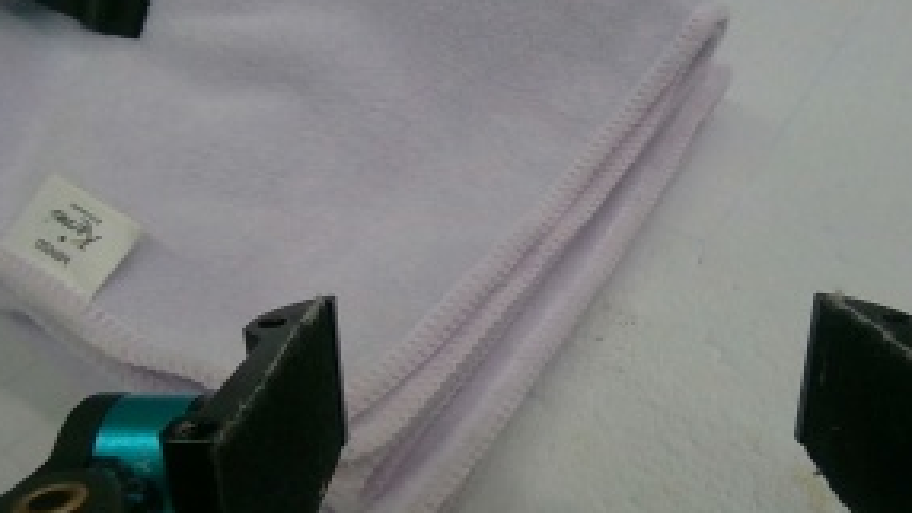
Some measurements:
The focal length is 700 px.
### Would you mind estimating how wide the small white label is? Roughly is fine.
about 2 centimeters

